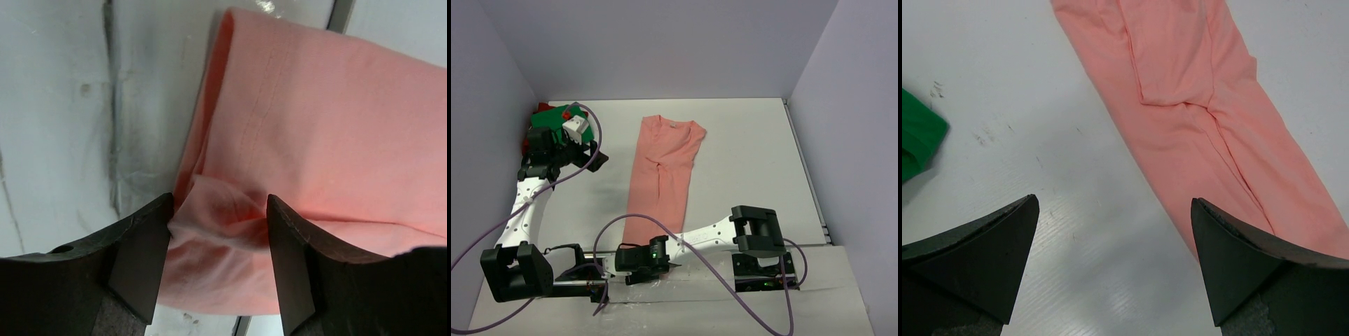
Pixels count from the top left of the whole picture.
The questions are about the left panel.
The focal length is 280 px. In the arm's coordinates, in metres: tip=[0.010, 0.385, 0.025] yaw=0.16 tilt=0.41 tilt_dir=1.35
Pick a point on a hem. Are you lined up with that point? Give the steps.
Hem: pixel (223, 224)
Where the gripper would land: (219, 200)
Gap right in the image ≈ 0.002 m
Gap up in the image ≈ -0.009 m
Image right, in the arm's axes = (cos(yaw), sin(yaw)) = (cos(0.16), sin(0.16)) = (0.987, 0.159)
Image up, in the arm's axes = (-sin(yaw), cos(yaw)) = (-0.159, 0.987)
Move = gap right · image right + gap up · image up = 0.002 · (0.987, 0.159) + (-0.009) · (-0.159, 0.987) = (0.003, -0.009) m
Target = tip + move = (0.010, 0.385) + (0.003, -0.009) = (0.013, 0.376) m
Length of the move = √(0.003² + (-0.009)²) = 0.009 m
Lined up (within 0.02 m)? 0.009 < 0.02, so yes
